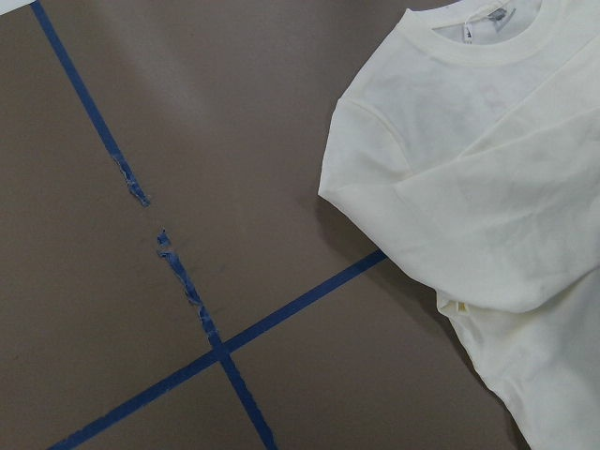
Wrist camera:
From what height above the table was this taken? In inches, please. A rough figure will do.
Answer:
It's 15in up.
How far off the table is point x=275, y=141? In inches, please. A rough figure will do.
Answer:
Its height is 0in.
